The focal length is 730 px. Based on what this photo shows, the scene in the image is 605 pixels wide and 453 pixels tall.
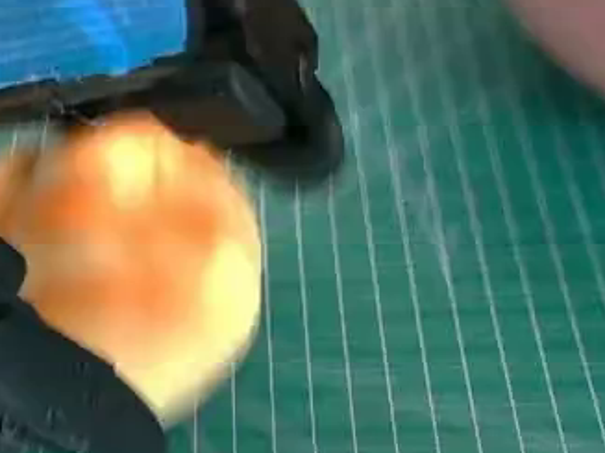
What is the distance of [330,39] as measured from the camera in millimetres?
238

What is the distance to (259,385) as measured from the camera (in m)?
0.18

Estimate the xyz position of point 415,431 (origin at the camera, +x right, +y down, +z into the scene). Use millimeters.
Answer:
(26, 48, 178)

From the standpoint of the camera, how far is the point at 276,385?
18.2cm

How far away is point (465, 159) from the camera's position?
0.22 meters

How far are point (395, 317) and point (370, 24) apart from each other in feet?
0.34

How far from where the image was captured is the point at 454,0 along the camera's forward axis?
9.78 inches

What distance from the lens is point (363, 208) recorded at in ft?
0.68

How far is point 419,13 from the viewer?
24.5cm

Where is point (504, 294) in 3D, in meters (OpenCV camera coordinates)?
(0.051, 0.017, 0.196)

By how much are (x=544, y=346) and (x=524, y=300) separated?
12mm

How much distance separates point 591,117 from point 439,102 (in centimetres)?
4.3

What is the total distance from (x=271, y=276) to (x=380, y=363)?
36 millimetres

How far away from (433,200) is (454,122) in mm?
29

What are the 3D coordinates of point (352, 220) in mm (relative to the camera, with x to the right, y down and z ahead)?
(13, -2, 205)

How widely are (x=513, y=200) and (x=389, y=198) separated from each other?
3.4 cm

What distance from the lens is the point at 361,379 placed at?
0.18 metres

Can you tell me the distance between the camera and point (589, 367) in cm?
18.8
